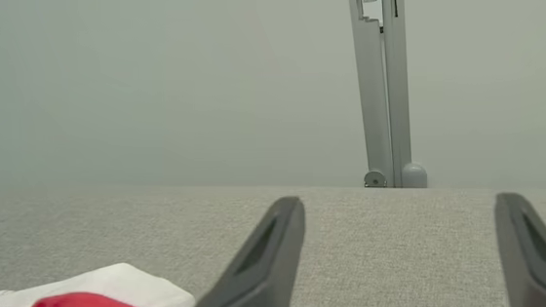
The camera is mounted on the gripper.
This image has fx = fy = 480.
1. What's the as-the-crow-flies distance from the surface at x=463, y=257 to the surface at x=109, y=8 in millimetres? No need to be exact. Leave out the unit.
669
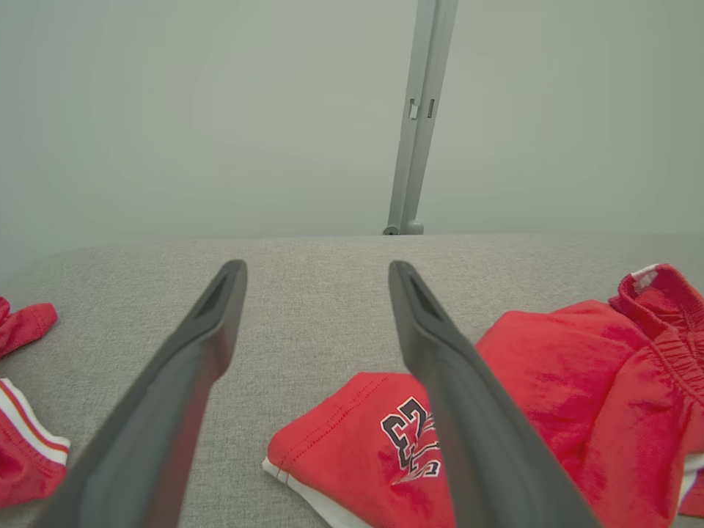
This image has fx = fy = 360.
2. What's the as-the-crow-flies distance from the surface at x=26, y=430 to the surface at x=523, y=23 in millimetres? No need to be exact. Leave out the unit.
858
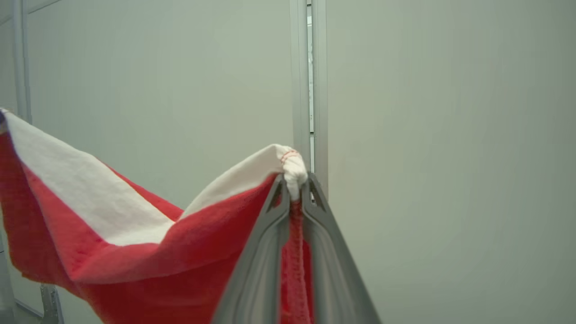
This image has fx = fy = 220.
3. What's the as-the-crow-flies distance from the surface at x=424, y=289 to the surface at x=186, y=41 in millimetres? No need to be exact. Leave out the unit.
796
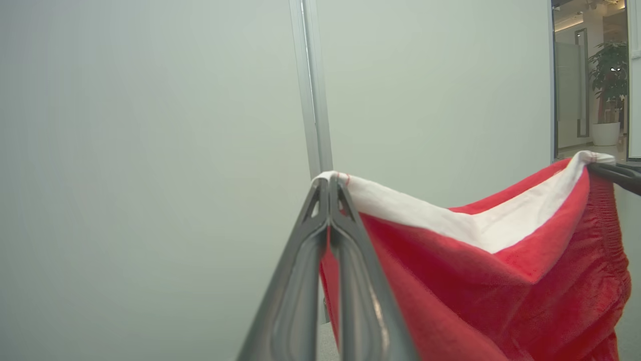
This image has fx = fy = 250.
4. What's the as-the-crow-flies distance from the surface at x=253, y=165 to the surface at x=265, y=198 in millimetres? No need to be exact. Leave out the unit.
94
